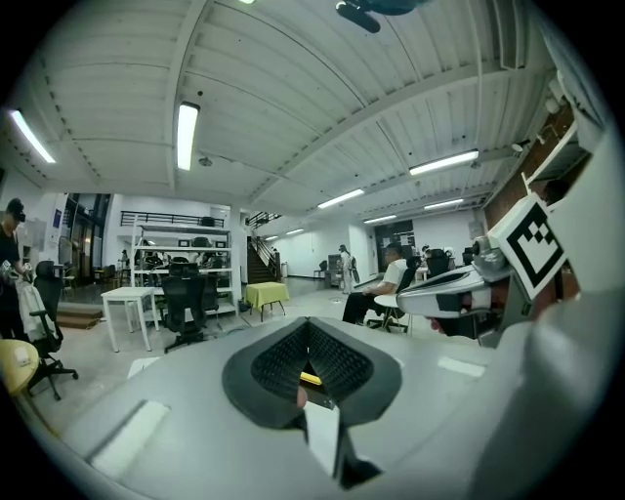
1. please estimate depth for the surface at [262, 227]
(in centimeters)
607.7 centimeters.
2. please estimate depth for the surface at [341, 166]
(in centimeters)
263.8 centimeters.
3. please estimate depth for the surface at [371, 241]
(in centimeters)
589.7 centimeters.
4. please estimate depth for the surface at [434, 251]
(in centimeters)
224.4 centimeters.
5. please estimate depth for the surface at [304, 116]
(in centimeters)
150.1 centimeters.
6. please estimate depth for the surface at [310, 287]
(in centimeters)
533.0 centimeters.
